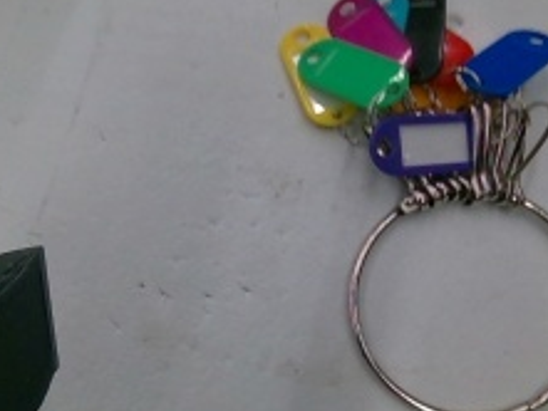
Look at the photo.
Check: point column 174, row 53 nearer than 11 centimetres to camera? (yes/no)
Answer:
no
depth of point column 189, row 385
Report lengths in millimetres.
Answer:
Approximately 189 millimetres.
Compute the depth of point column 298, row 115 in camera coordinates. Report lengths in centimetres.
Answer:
That's 22.0 centimetres.
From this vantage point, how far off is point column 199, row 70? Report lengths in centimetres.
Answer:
It's about 22.6 centimetres away.
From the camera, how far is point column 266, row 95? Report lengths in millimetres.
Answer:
I'd estimate 223 millimetres.
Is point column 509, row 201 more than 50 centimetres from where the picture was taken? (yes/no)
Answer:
no
